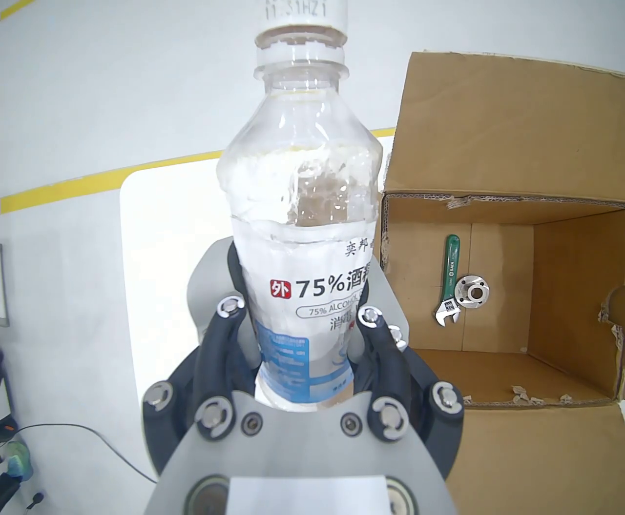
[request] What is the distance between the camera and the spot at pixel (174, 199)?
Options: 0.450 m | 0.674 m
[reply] 0.450 m
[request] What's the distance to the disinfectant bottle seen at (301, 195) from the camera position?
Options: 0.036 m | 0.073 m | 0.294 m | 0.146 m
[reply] 0.073 m
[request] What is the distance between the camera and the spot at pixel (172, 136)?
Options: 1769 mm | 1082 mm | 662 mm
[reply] 1082 mm
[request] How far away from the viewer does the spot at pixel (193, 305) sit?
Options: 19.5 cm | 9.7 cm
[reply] 9.7 cm
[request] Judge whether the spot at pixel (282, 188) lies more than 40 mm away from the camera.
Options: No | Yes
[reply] Yes
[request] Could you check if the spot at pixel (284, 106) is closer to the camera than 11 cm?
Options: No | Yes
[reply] Yes
